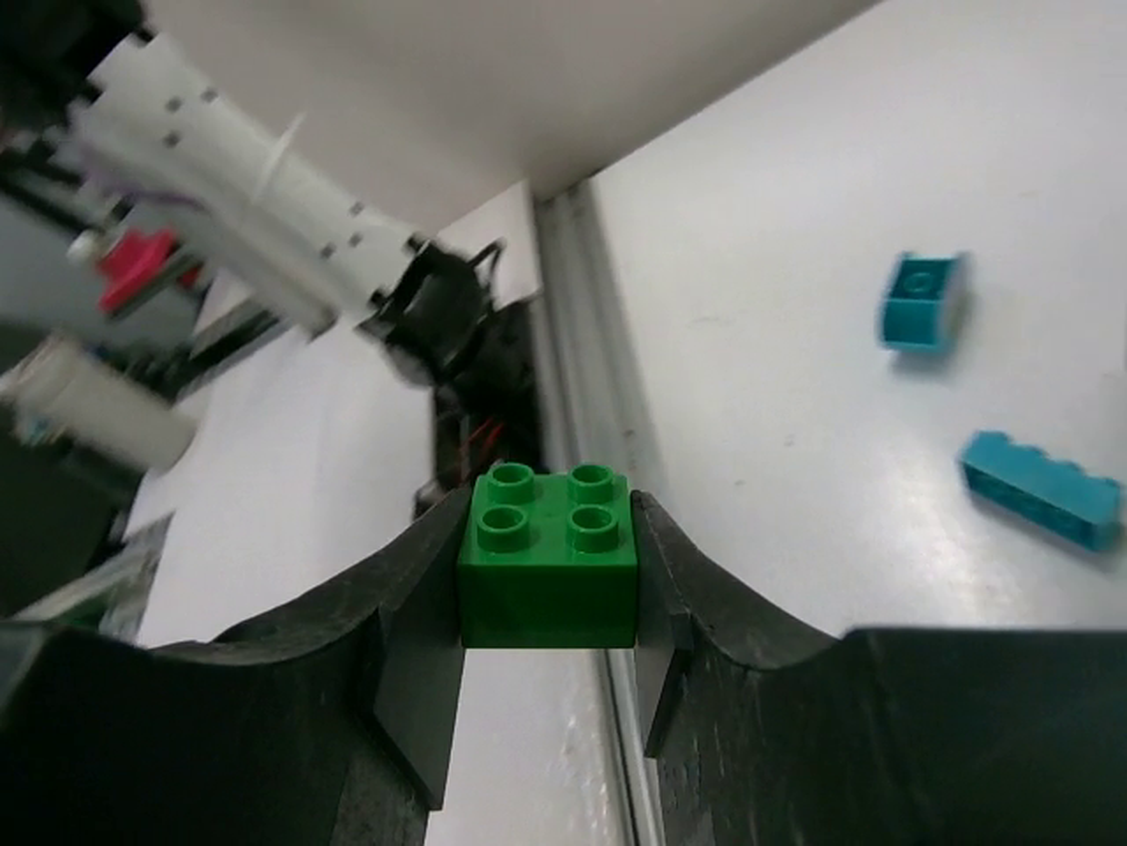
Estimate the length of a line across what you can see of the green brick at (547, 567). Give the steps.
Physical span: about 3.6 cm
Endpoints: (547, 476), (547, 647)
Span in pixels = 647 - 476 = 171 px
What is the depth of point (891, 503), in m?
0.368
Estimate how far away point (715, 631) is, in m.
0.075
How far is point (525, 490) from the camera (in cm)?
13.9
